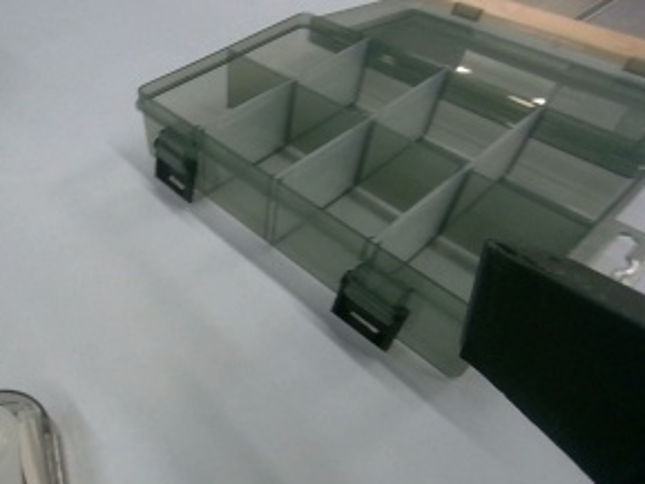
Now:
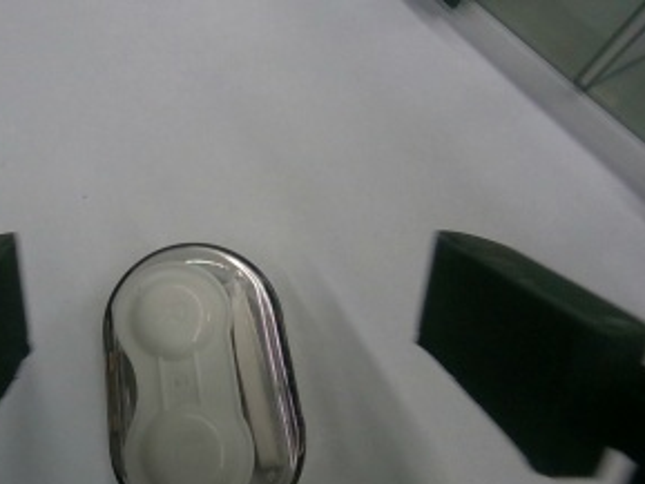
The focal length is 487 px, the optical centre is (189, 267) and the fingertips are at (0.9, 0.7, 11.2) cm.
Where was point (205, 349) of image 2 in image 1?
[1, 463]
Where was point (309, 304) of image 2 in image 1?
[73, 420]
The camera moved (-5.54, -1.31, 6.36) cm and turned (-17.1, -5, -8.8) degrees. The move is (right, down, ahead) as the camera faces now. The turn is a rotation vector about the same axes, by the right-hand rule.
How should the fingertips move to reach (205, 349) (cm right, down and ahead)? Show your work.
In image 1: (1, 463)
Lens distortion: small
With the camera's turn undone = (1, 463) rotated by (17.1, 5, 8.8) degrees = (44, 281)
Shift in x = 44 - 205 = -161 px
Pixels from centre = 44 - 189 = -145 px
Depth = (focal length × move right - pixels from centre × move ahead) / shift = (487 × (-5.54) - (-145) × 6.36) / (-161) = (-2697.98 - (-922.2)) / (-161) = -1775.78 / (-161) = 11.0 cm
Right of the camera = (x - centre x) × depth / focal length = (205 - 189) × 11.0 / 487 = 0.4 cm
Down from the camera = (y - centre y) × depth / focal length = (349 - 267) × 11.0 / 487 = 1.9 cm
Offset = (right, down, depth) - fingertips = (0.4, 1.9, 11.0) - (0.9, 0.7, 11.2) = (-0.5, 1.2, -0.2) cm
Is that point where the fingertips would close? maybe
